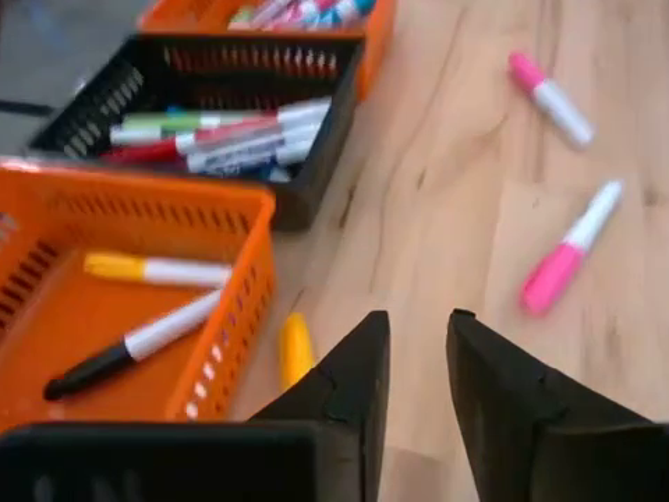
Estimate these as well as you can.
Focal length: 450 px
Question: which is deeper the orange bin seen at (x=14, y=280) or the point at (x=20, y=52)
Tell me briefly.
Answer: The point at (x=20, y=52) is the farther one.

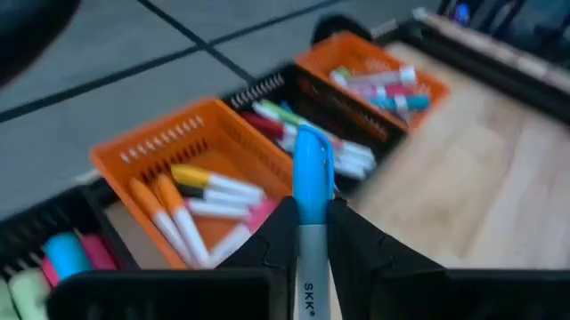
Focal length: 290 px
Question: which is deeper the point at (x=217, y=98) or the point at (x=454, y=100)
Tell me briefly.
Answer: The point at (x=454, y=100) is the farther one.

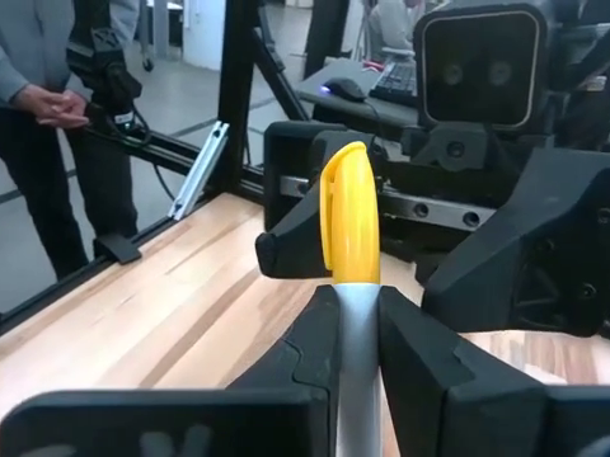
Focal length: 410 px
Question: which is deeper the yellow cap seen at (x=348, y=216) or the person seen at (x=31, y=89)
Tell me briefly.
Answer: The person is the farther one.

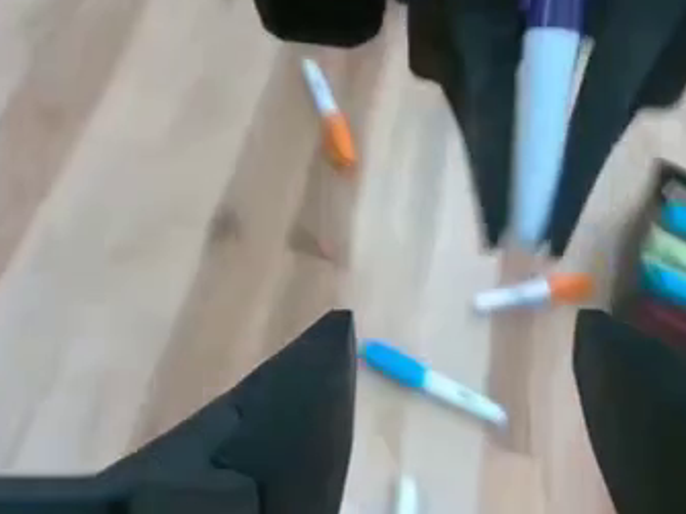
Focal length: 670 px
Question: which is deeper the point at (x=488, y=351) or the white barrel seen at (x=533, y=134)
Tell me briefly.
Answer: The point at (x=488, y=351) is the farther one.

